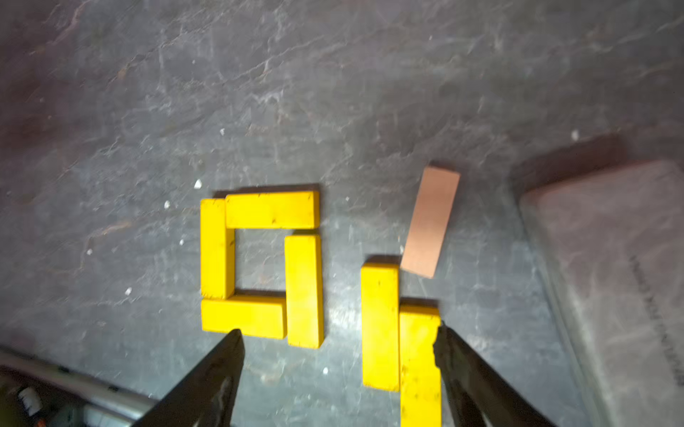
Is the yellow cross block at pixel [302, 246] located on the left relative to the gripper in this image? Yes
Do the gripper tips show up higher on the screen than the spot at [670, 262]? No.
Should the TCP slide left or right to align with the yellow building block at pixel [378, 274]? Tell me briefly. My answer: right.
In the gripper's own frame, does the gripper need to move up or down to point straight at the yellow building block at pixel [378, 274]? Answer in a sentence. Move down.
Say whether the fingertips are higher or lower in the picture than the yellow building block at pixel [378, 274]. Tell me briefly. In the picture, the fingertips appear lower than the yellow building block at pixel [378, 274].
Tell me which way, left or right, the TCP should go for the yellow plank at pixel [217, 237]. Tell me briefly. Hmm, left.
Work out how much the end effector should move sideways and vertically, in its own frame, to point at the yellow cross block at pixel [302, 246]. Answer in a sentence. It's 3.2 cm left and 3.4 cm down.
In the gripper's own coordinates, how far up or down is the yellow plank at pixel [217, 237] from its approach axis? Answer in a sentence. Move 4.2 cm down.
